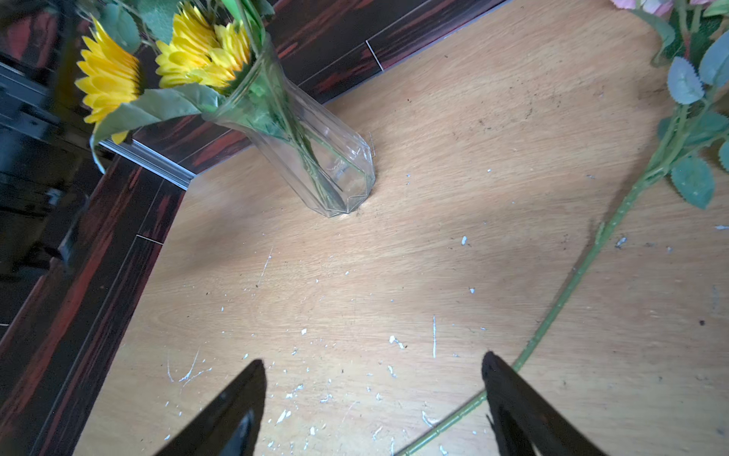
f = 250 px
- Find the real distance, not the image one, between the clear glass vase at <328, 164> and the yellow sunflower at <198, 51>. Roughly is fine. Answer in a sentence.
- The segment joining the clear glass vase at <328, 164> and the yellow sunflower at <198, 51> has a length of 145mm.
